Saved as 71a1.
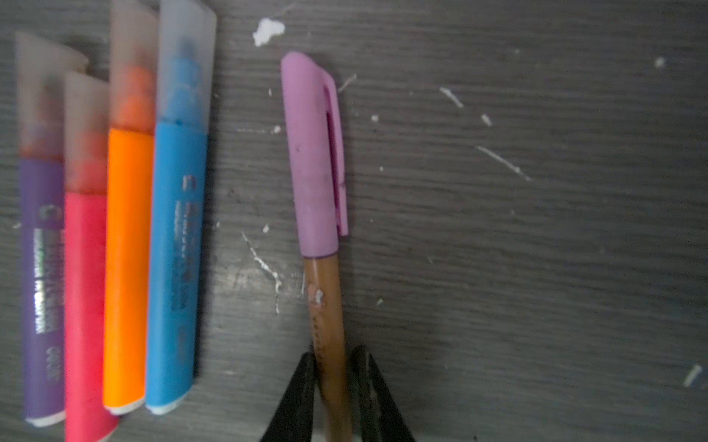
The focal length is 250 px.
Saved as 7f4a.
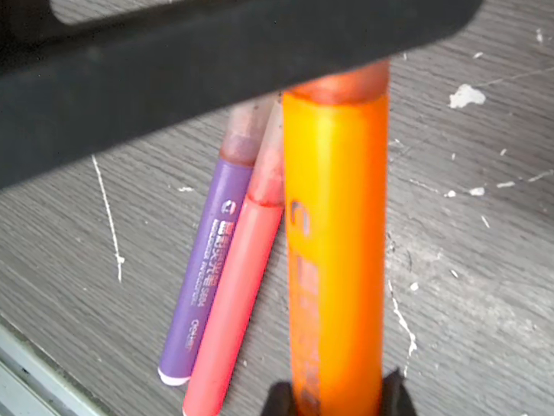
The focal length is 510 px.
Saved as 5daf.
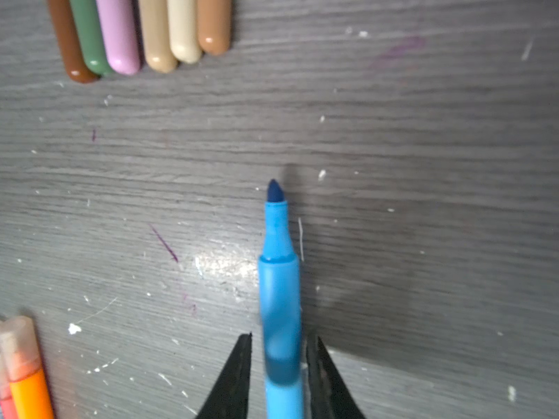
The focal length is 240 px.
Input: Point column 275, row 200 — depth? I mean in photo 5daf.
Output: 8.2 centimeters
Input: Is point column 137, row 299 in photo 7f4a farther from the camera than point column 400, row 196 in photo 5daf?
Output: yes
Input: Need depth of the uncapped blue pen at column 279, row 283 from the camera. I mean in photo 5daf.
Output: 8.0 centimeters
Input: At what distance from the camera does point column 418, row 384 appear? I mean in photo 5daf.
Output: 9.3 centimeters
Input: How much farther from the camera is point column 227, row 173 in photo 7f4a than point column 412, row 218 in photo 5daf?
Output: 11.4 centimeters
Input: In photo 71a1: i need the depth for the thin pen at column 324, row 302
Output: 8.3 centimeters
